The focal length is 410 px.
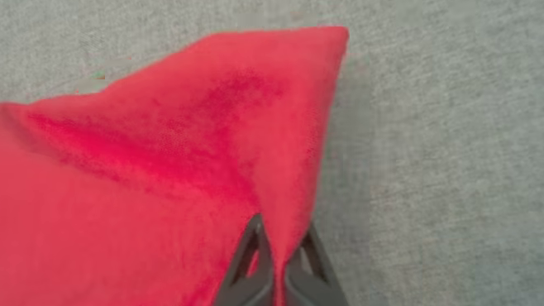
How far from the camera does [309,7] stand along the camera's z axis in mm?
147

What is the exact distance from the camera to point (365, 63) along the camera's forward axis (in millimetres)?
135

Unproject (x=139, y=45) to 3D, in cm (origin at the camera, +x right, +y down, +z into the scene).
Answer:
(-5.3, -4.3, 16.6)

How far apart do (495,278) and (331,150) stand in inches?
2.33

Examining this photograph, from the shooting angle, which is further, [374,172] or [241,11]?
[241,11]

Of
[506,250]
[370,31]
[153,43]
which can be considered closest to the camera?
[506,250]

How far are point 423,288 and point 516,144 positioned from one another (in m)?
0.048

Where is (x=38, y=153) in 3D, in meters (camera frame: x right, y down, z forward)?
(-0.081, 0.000, 0.139)

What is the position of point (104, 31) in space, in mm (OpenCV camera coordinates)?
(-71, -51, 175)

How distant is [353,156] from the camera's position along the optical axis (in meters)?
0.129

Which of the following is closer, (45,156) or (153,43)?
(45,156)

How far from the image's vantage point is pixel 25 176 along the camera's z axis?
0.138 metres

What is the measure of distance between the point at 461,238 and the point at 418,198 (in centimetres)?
1.6

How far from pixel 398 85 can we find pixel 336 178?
1.36 inches

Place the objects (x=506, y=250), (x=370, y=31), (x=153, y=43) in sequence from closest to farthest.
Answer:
(x=506, y=250)
(x=370, y=31)
(x=153, y=43)

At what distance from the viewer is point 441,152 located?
122 millimetres

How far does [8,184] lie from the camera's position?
138 millimetres

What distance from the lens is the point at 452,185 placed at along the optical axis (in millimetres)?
119

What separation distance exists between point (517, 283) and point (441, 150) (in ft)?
0.137

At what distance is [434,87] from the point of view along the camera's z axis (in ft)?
0.417

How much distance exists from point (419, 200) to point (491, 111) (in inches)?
1.29

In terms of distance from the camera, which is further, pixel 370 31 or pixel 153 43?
pixel 153 43

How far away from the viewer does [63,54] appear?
0.588 feet
